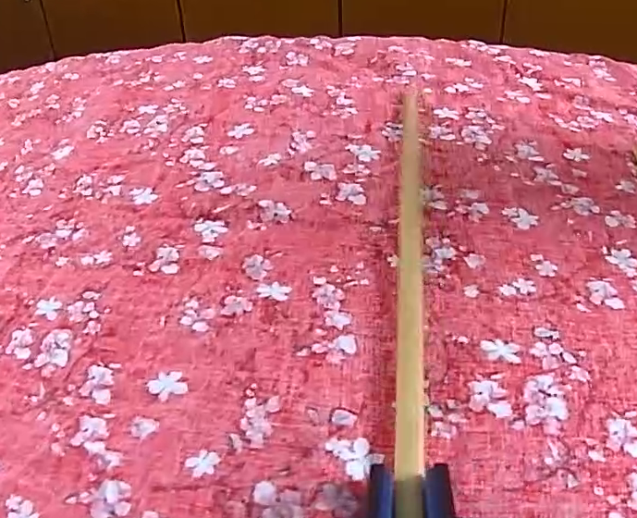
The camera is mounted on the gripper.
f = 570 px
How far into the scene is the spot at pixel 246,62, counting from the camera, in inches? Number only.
11.9
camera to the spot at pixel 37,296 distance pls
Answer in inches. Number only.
7.1
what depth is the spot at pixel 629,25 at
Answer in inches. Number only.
45.1
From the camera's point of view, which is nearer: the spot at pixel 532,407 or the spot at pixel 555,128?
spot at pixel 532,407
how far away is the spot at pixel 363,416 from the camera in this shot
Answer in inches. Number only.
5.4
